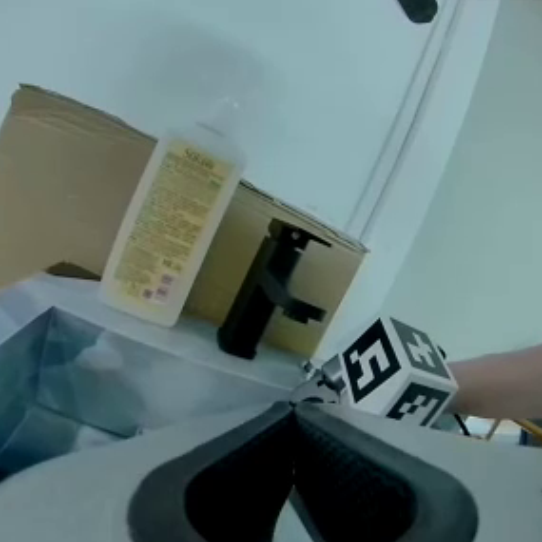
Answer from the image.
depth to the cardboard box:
33.5 centimetres
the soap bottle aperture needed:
9.3 centimetres
